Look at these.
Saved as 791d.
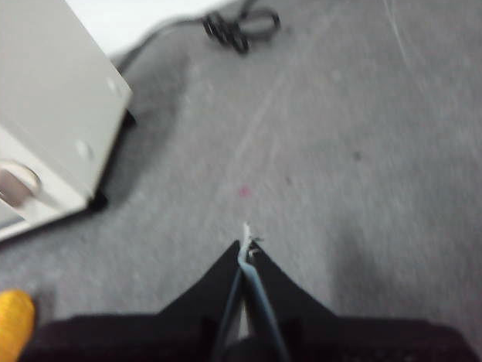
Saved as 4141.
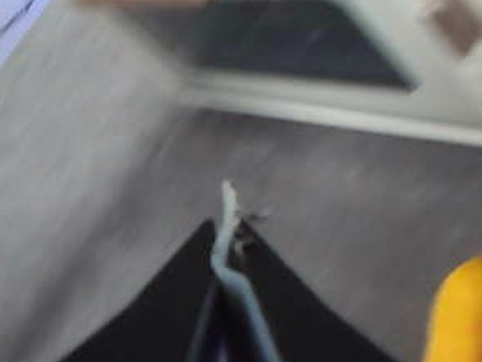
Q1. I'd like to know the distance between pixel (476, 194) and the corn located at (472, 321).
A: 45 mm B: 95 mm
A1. B

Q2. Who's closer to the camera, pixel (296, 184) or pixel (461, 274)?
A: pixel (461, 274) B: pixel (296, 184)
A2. A

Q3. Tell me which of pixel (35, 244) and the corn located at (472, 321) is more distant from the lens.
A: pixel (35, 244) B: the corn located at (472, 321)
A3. A

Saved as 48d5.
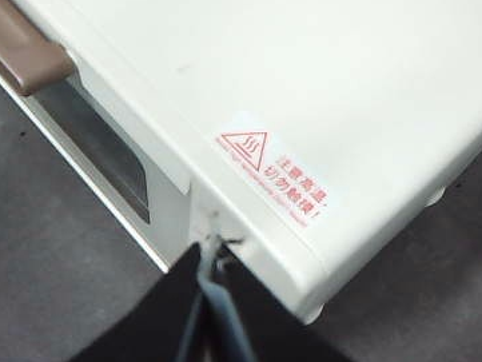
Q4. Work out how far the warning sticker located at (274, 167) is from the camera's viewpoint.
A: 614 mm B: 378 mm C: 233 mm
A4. C

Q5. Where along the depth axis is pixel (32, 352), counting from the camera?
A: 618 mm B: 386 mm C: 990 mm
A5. B

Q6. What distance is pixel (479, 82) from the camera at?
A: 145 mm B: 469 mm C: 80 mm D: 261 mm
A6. D

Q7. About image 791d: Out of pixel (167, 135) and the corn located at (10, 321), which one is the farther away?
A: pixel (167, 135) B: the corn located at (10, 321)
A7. A

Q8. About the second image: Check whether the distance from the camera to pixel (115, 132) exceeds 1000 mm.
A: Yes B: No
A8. B

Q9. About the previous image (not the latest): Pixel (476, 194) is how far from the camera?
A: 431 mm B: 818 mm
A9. A

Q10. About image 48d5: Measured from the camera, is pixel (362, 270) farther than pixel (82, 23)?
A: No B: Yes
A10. B

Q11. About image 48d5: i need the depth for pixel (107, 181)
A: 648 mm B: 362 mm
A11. B

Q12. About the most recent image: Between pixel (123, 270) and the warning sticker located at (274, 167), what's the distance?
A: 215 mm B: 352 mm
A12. A

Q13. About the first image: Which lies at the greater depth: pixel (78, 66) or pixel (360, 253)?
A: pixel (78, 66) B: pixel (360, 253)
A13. A

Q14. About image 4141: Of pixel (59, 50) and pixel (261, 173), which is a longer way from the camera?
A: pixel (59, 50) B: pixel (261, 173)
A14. A

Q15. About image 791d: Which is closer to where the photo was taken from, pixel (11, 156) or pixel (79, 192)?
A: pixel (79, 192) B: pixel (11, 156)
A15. B

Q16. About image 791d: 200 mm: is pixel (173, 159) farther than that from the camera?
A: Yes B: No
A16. A

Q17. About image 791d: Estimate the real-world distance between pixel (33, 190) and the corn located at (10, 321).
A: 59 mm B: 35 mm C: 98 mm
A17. C

